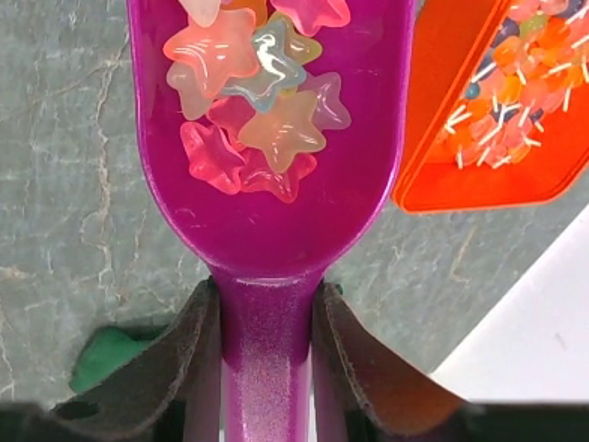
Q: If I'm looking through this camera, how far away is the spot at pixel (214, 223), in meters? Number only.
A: 0.129
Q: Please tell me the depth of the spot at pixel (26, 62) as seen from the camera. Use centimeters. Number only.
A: 28.7
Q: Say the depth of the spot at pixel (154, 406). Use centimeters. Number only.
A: 7.4
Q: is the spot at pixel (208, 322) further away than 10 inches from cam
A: no
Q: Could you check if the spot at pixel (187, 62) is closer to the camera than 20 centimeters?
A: yes
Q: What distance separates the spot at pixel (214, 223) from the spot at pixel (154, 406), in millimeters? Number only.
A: 59
